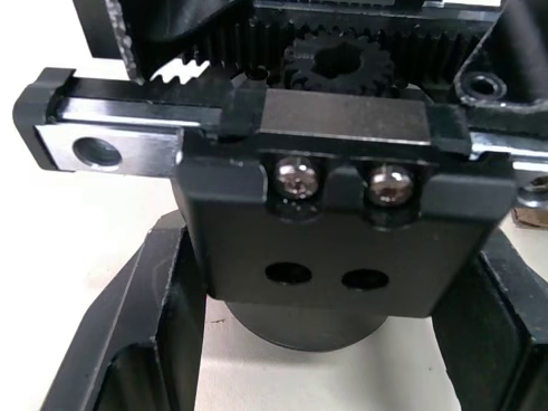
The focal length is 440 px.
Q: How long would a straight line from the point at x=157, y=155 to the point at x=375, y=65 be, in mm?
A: About 34 millimeters.
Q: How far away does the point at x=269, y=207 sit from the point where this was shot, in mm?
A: About 56 millimeters.
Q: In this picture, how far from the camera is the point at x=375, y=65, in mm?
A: About 64 millimeters.
